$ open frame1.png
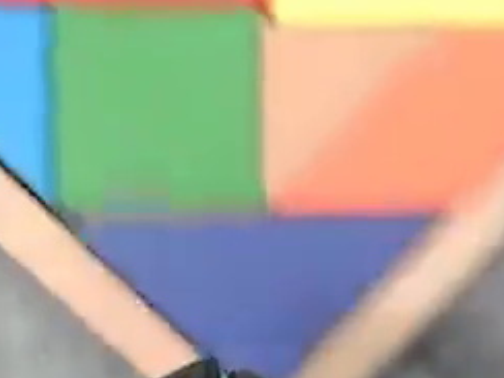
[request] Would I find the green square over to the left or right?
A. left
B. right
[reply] A. left
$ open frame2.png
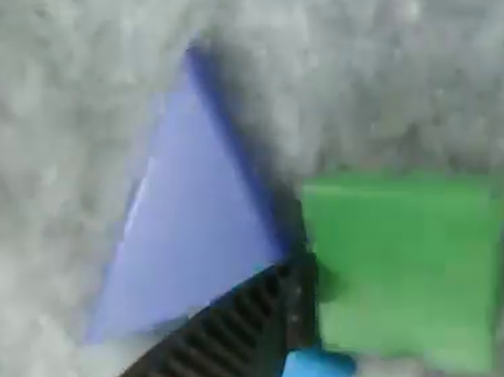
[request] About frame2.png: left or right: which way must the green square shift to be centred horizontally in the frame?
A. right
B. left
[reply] B. left
